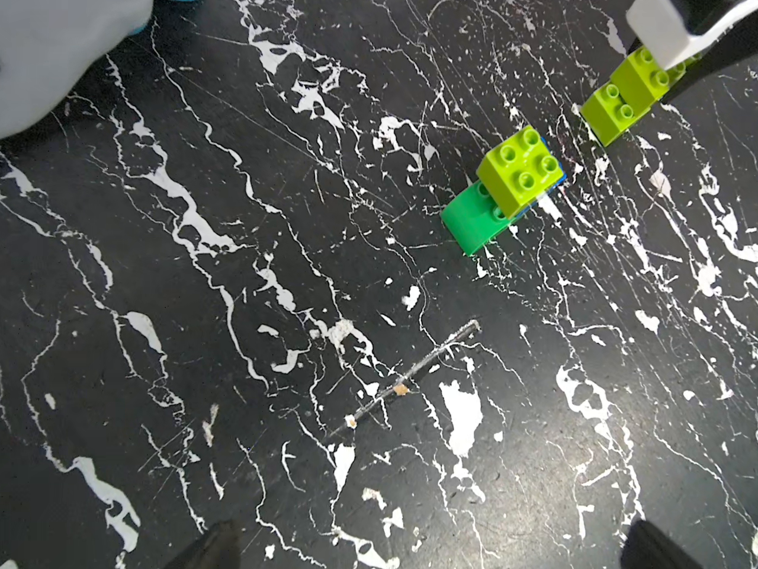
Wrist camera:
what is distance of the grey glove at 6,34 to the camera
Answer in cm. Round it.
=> Depth: 20 centimeters.
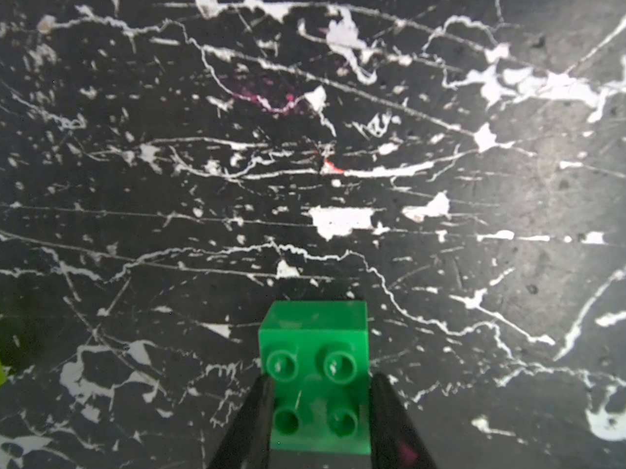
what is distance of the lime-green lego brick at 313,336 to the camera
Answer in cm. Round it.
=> Depth: 9 centimeters.
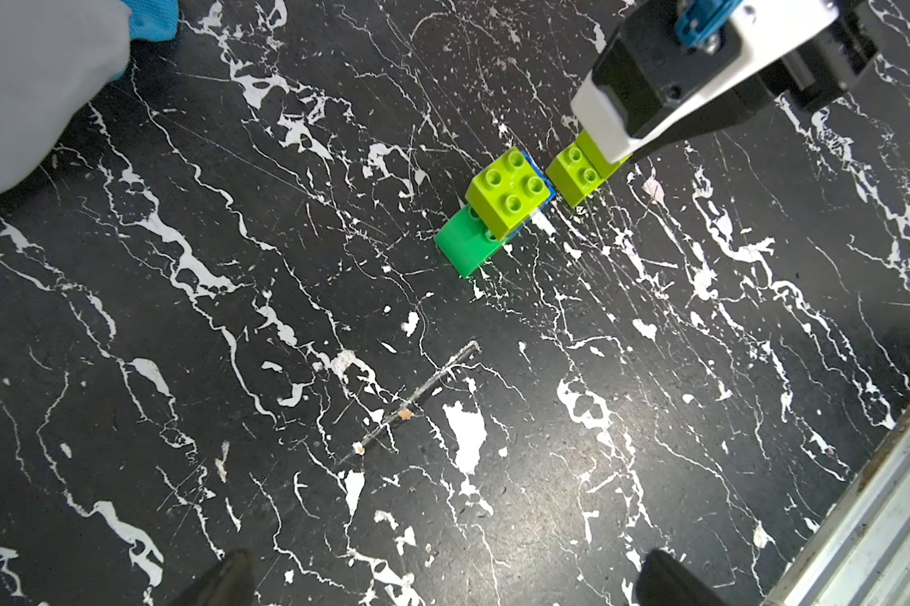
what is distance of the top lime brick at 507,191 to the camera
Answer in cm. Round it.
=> Depth: 21 centimeters.
